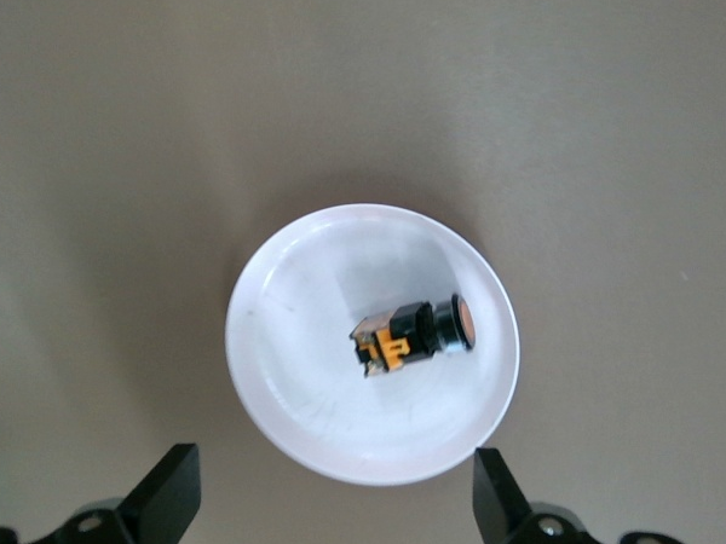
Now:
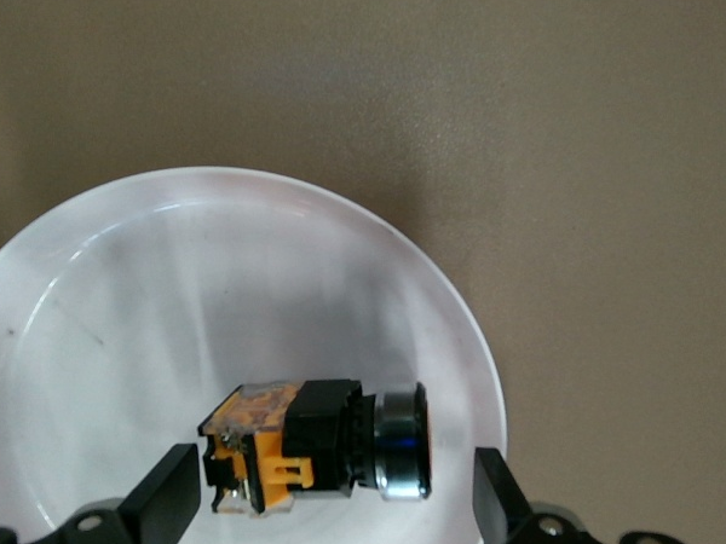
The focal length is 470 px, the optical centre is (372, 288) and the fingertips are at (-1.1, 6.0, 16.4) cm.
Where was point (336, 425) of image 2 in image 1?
[414, 320]
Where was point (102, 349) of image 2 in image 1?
[293, 313]
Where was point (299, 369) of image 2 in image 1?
[394, 301]
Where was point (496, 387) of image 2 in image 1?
[502, 290]
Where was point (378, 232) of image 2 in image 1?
[418, 220]
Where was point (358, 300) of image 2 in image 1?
[418, 257]
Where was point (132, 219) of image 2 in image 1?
[294, 243]
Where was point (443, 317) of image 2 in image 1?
[466, 257]
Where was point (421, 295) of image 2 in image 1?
[452, 248]
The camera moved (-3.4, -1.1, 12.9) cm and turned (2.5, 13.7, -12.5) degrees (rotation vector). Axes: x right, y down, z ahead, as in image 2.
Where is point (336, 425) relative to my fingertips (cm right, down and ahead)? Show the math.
Match in image 1: (414, 320)
Lens distortion: small
Corrected for the turn = (414, 320) rotated by (-2.5, -13.7, 12.5) degrees = (291, 337)
Parallax in y = 337 − 425 = -88 px
Pixels from centre = 337 − 288 = 49 px
Depth = (focal length × move down − pixels from centre × move ahead) ÷ parallax = (470 × (-1.1) − 49 × 12.9) ÷ (-88) = (-517 − 632.1) ÷ (-88) = -1149.1 ÷ (-88) = 13.1 cm
Right of the camera = (x − centre x) × depth ÷ focal length = (336 − 372) × 13.1 ÷ 470 = -1.0 cm
Down from the camera = (y − centre y) × depth ÷ focal length = (425 − 288) × 13.1 ÷ 470 = 3.8 cm
From the fingertips = (right, down, depth) − fingertips = (-1.0, 3.8, 13.1) − (-1.1, 6.0, 16.4) = (0.1, -2.2, -3.3) cm
Between the fingers? no
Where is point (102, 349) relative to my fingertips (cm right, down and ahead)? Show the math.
Match in image 1: (293, 313)
Lens distortion: too large to triangulate
Depth ≈ 16.1 cm
Right of the camera = (x − centre x) × depth ÷ focal length = (102 − 372) × 16.1 ÷ 470 = -9.2 cm
Down from the camera = (y − centre y) × depth ÷ focal length = (349 − 288) × 16.1 ÷ 470 = 2.1 cm
From the fingertips = (right, down, depth) − fingertips = (-9.2, 2.1, 16.1) − (-1.1, 6.0, 16.4) = (-8.1, -3.9, -0.3) cm
Between the fingers? no
